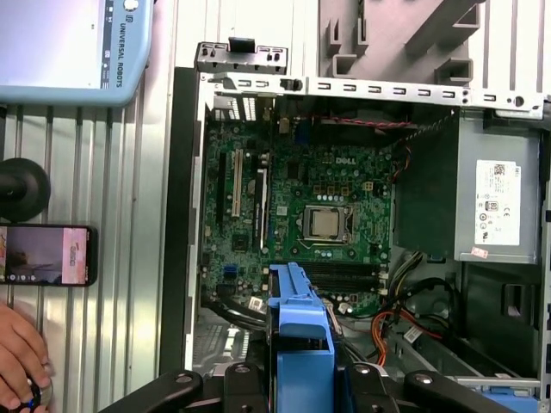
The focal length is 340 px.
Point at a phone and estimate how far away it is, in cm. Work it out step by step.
Pixel: (56, 255)
Endpoints: (47, 285), (49, 224)
Size in the image = √((49 - 47)² + (285 - 224)²) = 61 px
Real size ≈ 7.8 cm
Depth = focal length × real size / size in the image = 340 × 7.8 / 61 = 43.5 cm
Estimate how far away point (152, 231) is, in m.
0.456
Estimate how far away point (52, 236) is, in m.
0.437
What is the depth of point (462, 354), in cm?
37.3
